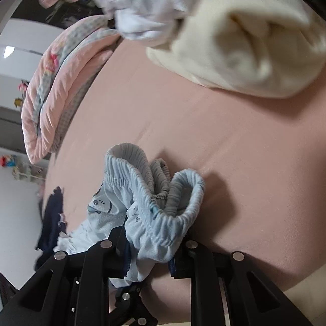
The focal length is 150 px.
Input: Can you tell how far the point at <169, 239> is from the camera?
Output: approximately 69 mm
Input: Can you tell how far the bunched elastic waistband near <152, 200> is from the camera?
Output: approximately 75 mm
Input: Can you tell how far the point at <90, 53> is from the camera?
Output: approximately 502 mm
Input: Can you tell how far the point at <43, 77> is from the camera?
Output: approximately 528 mm
Input: Can you tell how far the point at <171, 87> is from the camera?
Output: approximately 160 mm
Input: Can you tell how far the point at <243, 141> is from the camera?
Output: approximately 86 mm
Input: The point at <210, 212> — depth?
Output: approximately 90 mm
